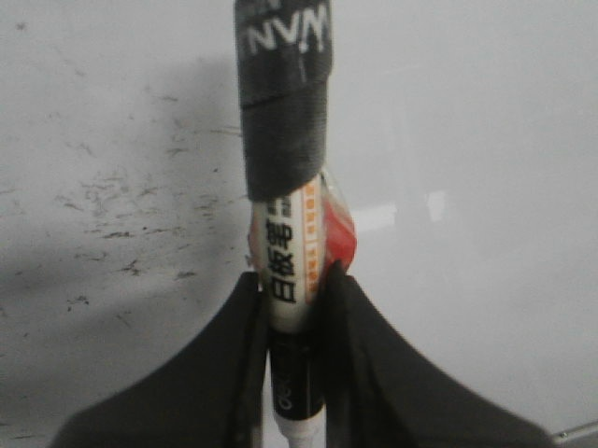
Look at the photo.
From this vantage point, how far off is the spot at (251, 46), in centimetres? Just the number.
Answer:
8.3
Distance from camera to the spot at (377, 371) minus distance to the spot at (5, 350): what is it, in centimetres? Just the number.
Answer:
-10.7
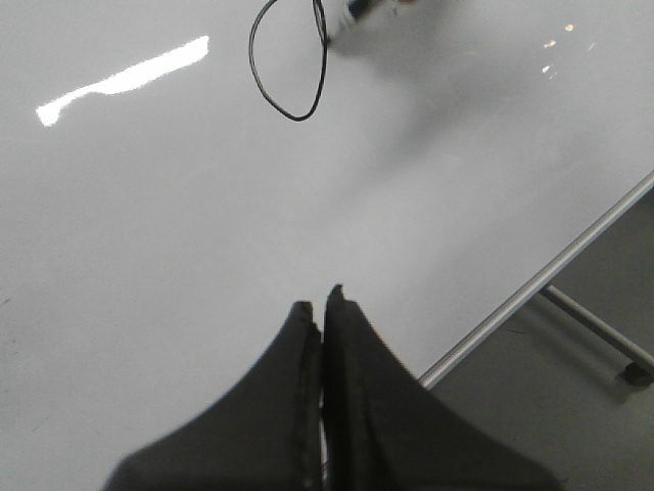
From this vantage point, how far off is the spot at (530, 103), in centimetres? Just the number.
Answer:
48.6
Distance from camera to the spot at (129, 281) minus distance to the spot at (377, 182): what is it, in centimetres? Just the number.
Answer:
-8.8
